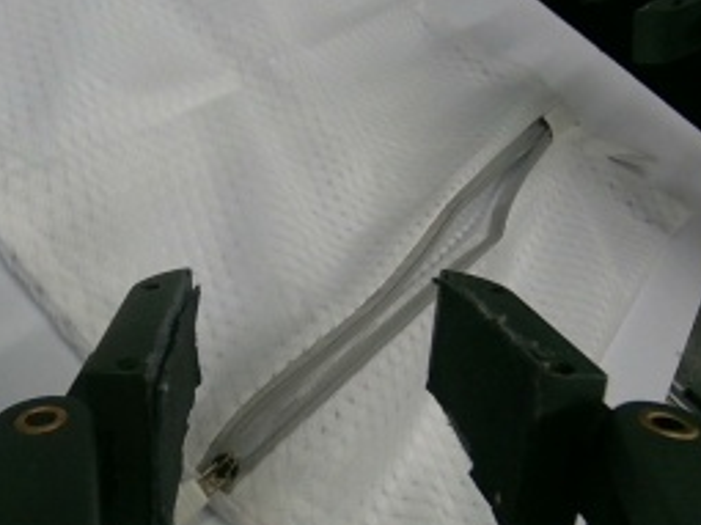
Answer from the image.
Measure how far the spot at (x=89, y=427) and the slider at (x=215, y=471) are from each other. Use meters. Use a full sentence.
The estimated distance from the slider at (x=215, y=471) to the spot at (x=89, y=427) is 0.107m.
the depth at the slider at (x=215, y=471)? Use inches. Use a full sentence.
The depth of the slider at (x=215, y=471) is 6.4in.
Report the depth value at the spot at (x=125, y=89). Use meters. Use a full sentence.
The spot at (x=125, y=89) appears at a camera distance of 0.222m.
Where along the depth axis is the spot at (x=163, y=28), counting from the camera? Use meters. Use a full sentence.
From the lens, the spot at (x=163, y=28) is about 0.251m away.
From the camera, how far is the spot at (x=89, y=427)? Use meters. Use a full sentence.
From the lens, the spot at (x=89, y=427) is about 0.063m away.
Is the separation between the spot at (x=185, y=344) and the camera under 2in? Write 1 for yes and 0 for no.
0
